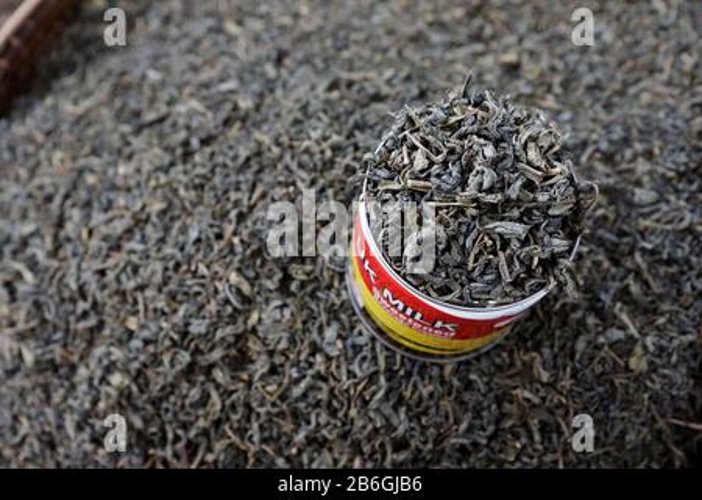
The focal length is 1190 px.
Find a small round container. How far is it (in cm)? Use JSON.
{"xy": [418, 308], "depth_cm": 42.3}
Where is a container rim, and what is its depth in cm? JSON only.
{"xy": [440, 303], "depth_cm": 41.5}
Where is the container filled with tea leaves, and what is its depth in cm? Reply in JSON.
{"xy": [464, 225], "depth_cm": 41.6}
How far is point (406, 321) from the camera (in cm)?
43.5
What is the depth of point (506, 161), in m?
0.420
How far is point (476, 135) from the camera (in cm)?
42.4
